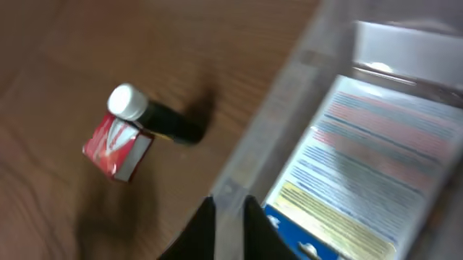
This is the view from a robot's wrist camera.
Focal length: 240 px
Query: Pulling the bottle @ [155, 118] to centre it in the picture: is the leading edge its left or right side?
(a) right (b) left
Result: (a)
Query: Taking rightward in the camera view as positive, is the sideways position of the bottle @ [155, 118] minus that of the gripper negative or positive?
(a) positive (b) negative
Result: (b)
